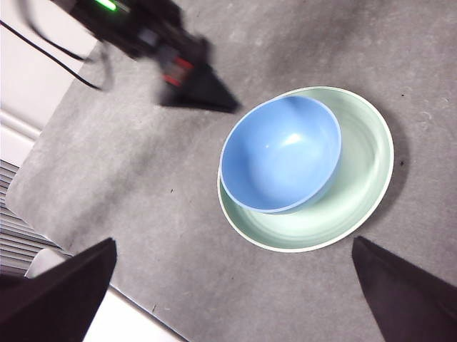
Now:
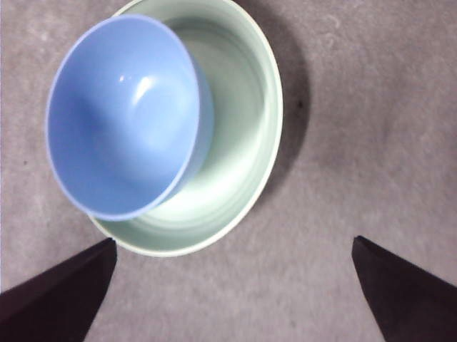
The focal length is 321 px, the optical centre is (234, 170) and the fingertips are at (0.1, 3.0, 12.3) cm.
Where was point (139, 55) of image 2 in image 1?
[293, 122]
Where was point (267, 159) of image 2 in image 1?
[376, 196]
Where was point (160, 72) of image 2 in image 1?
[305, 133]
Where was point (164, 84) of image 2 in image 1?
[306, 142]
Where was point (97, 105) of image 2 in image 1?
[250, 151]
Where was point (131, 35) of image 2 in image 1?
[294, 108]
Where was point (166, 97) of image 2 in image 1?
[305, 150]
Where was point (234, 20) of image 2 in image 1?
[358, 107]
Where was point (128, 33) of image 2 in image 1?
[293, 106]
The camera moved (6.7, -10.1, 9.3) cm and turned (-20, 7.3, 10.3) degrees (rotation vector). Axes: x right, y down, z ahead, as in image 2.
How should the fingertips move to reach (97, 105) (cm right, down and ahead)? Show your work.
In image 1: (250, 151)
Lens distortion: small
With the camera's turn undone = (250, 151) rotated by (20, -7.3, -10.3) degrees = (194, 32)
Parallax in x = 194 - 97 = 97 px
Pixels from centre = 194 - 234 = -40 px
Depth = (focal length · move right - pixels from centre · move ahead) / parallax = (321 · 6.7 - (-40) · 9.3) / 97 = (2150.7 - (-372)) / 97 = 2522.7 / 97 = 26.0 cm
Right of the camera = (x - centre x) · depth / focal length = (97 - 234) · 26.0 / 321 = -11.1 cm
Down from the camera = (y - centre y) · depth / focal length = (105 - 170) · 26.0 / 321 = -5.3 cm
Offset = (right, down, depth) - fingertips = (-11.1, -5.3, 26.0) - (0.1, 3.0, 12.3) = (-11.2, -8.3, 13.7) cm
Is that point where the fingertips would close? no
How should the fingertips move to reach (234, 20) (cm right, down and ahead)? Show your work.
In image 1: (358, 107)
Lens distortion: small
With the camera's turn undone = (358, 107) rotated by (20, -7.3, -10.3) degrees = (303, -39)
Parallax in x = 303 - 234 = 69 px
Pixels from centre = 303 - 234 = 69 px
Depth = (focal length · move right - pixels from centre · move ahead) / parallax = (321 · 6.7 - 69 · 9.3) / 69 = (2150.7 - 641.7) / 69 = 1509 / 69 = 21.9 cm
Right of the camera = (x - centre x) · depth / focal length = (234 - 234) · 21.9 / 321 = 0.0 cm
Down from the camera = (y - centre y) · depth / focal length = (20 - 170) · 21.9 / 321 = -10.2 cm
Offset = (right, down, depth) - fingertips = (0.0, -10.2, 21.9) - (0.1, 3.0, 12.3) = (-0.1, -13.2, 9.6) cm
Is that point where the fingertips would close? no
